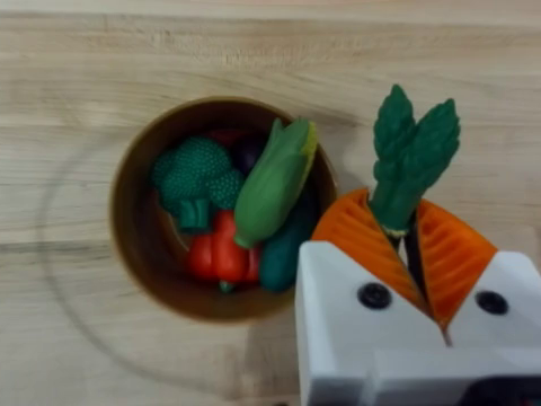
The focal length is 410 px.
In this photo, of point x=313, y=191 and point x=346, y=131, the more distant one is point x=346, y=131.
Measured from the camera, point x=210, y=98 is 23 centimeters away.
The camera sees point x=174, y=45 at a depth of 31 centimeters.
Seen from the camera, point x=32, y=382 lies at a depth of 30 centimeters.
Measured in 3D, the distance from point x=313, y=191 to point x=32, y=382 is 25 centimeters.
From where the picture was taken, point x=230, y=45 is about 31 centimeters away.
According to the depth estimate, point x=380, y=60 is 32 centimeters from the camera.
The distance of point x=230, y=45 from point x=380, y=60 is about 12 centimeters.
